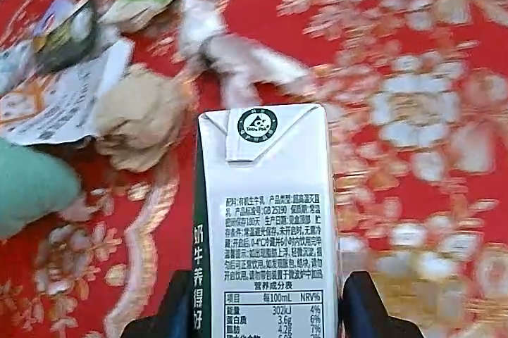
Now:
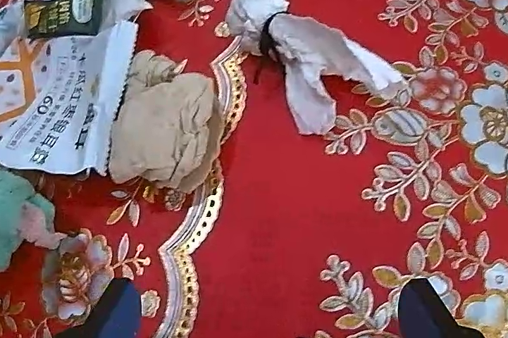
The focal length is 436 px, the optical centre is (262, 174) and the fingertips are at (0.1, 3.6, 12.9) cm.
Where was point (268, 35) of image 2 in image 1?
[204, 55]
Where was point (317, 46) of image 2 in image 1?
[245, 59]
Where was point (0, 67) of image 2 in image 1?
[13, 93]
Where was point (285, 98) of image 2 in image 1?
[221, 103]
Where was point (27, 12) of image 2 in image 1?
[34, 41]
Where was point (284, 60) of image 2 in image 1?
[219, 74]
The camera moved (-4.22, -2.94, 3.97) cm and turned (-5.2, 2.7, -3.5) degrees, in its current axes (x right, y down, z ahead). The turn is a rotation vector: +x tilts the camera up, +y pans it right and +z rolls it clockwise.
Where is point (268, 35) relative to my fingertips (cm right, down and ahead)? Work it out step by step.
Same point in image 1: (204, 55)
Lens distortion: small
Without the rotation = (204, 55) rotated by (5.2, -2.7, 3.5) degrees = (190, 6)
Parallax in x = 190 - 268 = -78 px
Pixels from centre = 190 - 262 = -72 px
Depth = (focal length * move right - pixels from centre * move ahead) / parallax = (436 * (-4.22) - (-72) * 3.97) / (-78) = (-1839.92 - (-285.84)) / (-78) = -1554.08 / (-78) = 19.9 cm
Right of the camera ≈ 0.3 cm
Down from the camera ≈ -6.6 cm
From the fingertips = (right, down, depth) - fingertips = (0.3, -6.6, 19.9) - (0.1, 3.6, 12.9) = (0.2, -10.2, 7.0) cm
Is that point where the fingertips would close? no
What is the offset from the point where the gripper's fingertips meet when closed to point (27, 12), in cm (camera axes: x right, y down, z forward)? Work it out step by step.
Same point in image 1: (34, 41)
Lens distortion: too large to triangulate
Depth by eye ≈ 24.0 cm
Right of the camera ≈ -15.3 cm
Down from the camera ≈ -10.6 cm
From the fingertips = (right, down, depth) - fingertips = (-15.3, -10.6, 24.0) - (0.1, 3.6, 12.9) = (-15.4, -14.2, 11.1) cm
Is that point where the fingertips would close? no
